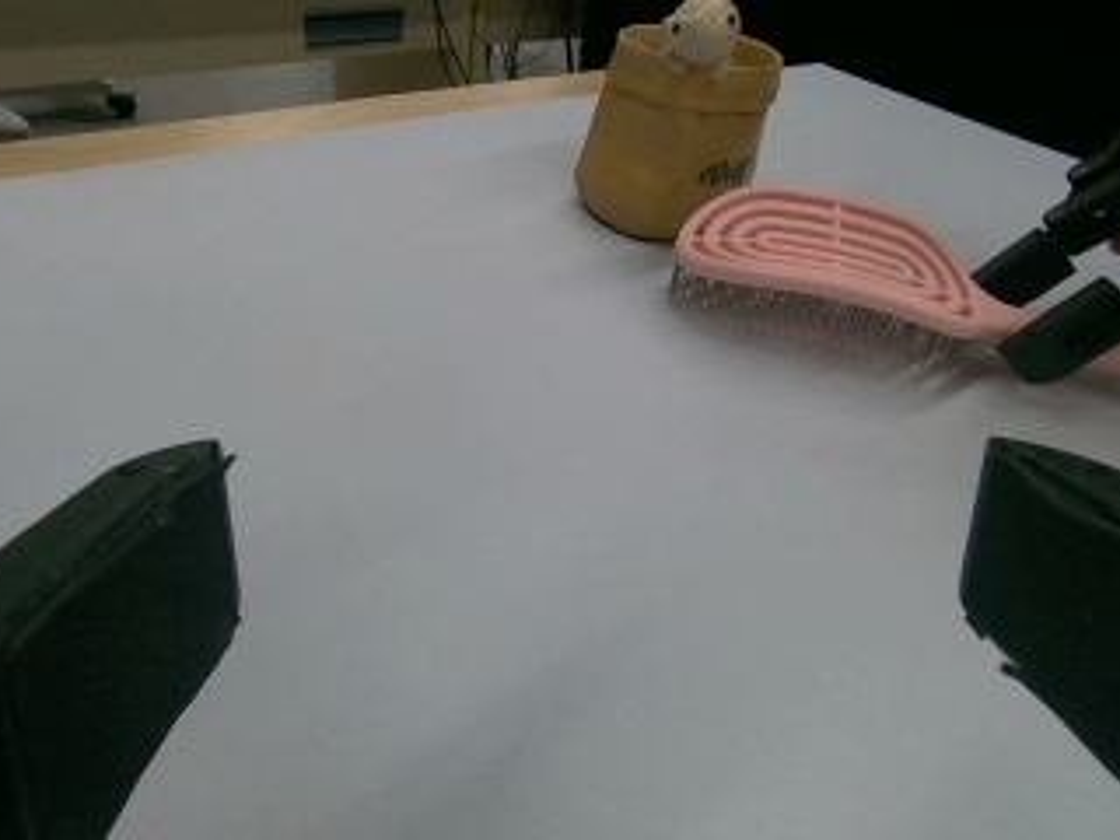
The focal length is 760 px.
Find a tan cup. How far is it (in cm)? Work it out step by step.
Pixel: (673, 134)
Opposite edges: (598, 93), (758, 144)
Span in pixels = √((758 − 598)² + (144 − 93)²) = 168 px
True span ≈ 7.5 cm
Distance = focal length × true span / span in pixels = 760 × 7.5 / 168 = 33.9 cm
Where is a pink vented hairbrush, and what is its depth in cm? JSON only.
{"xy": [827, 264], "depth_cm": 29.3}
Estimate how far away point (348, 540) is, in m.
0.198
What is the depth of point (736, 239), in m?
0.298
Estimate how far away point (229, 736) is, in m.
0.155
